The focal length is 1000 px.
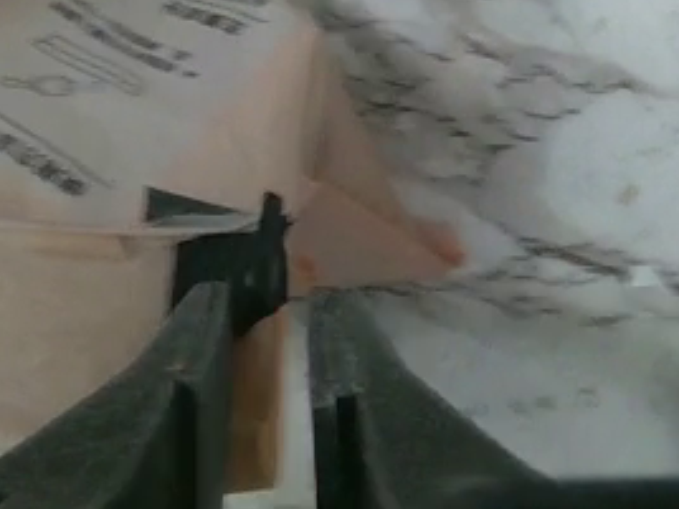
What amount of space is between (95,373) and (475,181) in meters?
0.16

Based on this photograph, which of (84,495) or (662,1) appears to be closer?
(84,495)

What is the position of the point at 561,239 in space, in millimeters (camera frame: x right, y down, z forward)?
(61, -4, 277)

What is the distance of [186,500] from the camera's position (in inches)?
3.43

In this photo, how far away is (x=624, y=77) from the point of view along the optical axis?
26.8cm

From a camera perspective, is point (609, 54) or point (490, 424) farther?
point (490, 424)

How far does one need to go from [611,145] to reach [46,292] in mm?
177

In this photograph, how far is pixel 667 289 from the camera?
272mm

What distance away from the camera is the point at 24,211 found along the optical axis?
0.14 metres

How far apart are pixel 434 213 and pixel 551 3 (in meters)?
0.07

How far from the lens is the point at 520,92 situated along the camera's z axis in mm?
275

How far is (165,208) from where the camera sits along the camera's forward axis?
152 millimetres

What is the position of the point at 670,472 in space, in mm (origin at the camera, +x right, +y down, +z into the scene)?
(90, 59, 277)

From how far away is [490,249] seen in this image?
282mm

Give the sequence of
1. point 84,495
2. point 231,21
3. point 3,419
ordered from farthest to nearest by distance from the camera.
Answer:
point 231,21 > point 3,419 > point 84,495

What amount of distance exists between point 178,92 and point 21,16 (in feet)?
0.10

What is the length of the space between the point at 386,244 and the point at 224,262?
0.11 m

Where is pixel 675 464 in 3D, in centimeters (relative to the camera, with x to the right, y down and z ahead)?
(9.1, 5.7, 27.7)

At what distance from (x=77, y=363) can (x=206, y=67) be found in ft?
0.21

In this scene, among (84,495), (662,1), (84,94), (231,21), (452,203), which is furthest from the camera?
(452,203)

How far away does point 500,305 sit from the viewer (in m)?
0.28

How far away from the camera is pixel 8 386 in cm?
14.0

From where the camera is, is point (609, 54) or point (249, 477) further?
point (609, 54)
